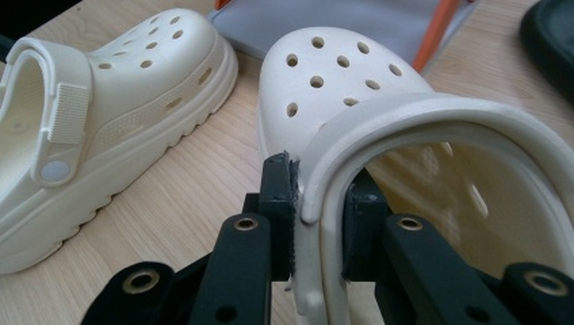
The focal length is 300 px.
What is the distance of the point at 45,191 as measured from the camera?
7.73 inches

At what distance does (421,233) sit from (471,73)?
0.736ft

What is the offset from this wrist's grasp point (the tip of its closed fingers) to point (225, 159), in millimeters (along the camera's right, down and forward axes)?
(-58, -9, 126)

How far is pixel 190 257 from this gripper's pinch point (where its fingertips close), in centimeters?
12.9

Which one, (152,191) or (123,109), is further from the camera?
(152,191)

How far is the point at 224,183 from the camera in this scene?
0.226 m

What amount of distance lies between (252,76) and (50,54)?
6.10 inches

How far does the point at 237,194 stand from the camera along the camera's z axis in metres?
0.219

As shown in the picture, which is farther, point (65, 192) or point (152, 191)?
point (152, 191)

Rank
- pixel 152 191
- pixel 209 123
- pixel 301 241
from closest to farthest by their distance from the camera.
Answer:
pixel 301 241, pixel 152 191, pixel 209 123

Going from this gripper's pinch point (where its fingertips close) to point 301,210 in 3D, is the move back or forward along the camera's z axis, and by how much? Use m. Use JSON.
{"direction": "back", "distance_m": 0.030}

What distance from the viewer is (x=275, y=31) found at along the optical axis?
299 mm

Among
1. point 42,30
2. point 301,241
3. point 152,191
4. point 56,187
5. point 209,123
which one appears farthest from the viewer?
point 42,30

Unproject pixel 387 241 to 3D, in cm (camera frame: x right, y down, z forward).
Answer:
(2.4, 1.9, 7.0)

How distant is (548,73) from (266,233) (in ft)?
0.838

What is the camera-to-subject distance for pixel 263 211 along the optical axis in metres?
0.076

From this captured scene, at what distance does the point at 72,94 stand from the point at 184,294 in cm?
17.5

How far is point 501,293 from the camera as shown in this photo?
0.187ft

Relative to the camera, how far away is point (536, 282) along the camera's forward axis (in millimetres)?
56

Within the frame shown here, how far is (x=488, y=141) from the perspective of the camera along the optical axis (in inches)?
3.44

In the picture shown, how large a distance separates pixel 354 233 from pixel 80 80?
0.635 ft

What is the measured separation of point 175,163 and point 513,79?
0.277 meters

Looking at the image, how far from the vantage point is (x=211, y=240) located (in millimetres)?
204

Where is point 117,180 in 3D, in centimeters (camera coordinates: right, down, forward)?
(-13.3, 1.5, 23.1)

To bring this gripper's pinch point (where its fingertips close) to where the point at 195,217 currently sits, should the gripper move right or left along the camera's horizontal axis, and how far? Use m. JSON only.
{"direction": "left", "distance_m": 0.075}

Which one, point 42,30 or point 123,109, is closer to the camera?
point 123,109

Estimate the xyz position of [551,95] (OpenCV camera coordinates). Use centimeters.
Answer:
(19.3, -4.8, 21.2)
